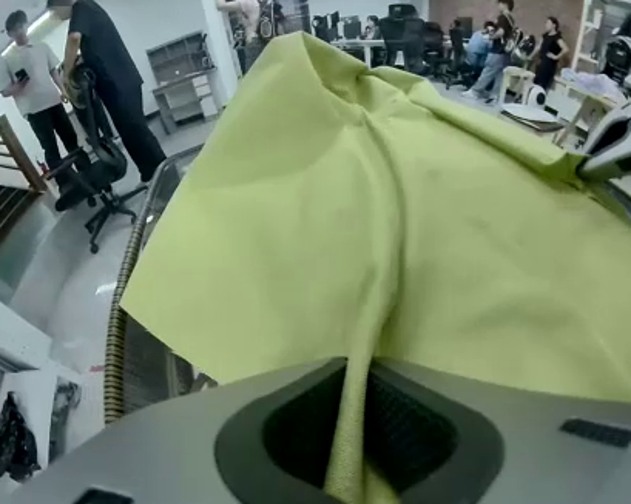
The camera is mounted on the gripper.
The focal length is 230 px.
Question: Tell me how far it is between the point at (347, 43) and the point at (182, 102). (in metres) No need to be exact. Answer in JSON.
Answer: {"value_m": 2.5}

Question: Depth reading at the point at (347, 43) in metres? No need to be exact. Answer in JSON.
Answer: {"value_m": 2.6}

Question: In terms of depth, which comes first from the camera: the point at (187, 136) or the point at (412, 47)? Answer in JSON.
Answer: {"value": "point at (412, 47)"}

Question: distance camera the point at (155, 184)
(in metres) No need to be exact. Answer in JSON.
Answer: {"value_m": 0.3}

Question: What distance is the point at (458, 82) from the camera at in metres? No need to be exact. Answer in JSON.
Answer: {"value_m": 3.0}

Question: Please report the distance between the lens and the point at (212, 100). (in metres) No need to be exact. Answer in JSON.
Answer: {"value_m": 2.8}

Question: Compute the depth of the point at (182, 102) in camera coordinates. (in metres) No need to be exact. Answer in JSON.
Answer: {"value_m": 2.9}

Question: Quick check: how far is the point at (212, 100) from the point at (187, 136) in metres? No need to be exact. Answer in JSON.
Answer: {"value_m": 0.6}

